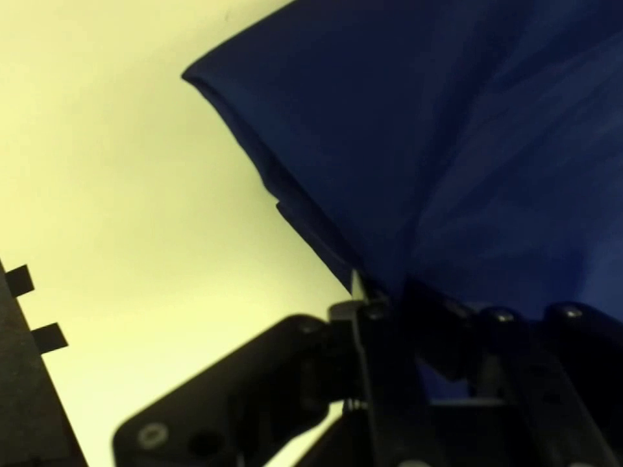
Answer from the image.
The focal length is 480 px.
> Estimate the depth separation of point (233, 263) relative to point (481, 89). Report lengths in inches.
3.4 inches
> Estimate the depth separation of point (13, 165) relative to point (352, 61). Report lengths in inches.
4.2 inches
> Determine the distance from point (352, 61) to point (481, 89). Report lengths in inches.
2.2 inches
> From this vantage point, how far off is point (326, 283)? Report lengths in inches.
11.1 inches
> Please report the distance between the lens and point (34, 222). Report lengths in inches.
11.9 inches
> please estimate depth for point (207, 231)
Report lengths in inches.
11.3 inches
